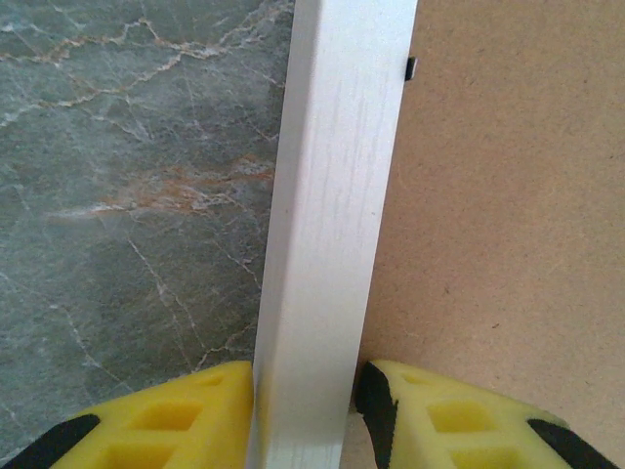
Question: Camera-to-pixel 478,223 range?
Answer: 11.3 cm.

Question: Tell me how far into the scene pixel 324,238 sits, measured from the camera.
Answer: 8.1 cm.

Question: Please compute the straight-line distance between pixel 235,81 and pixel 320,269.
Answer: 4.7 cm.

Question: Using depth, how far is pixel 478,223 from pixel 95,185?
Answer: 10.2 cm.

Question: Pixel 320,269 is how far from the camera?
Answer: 8.2 cm.

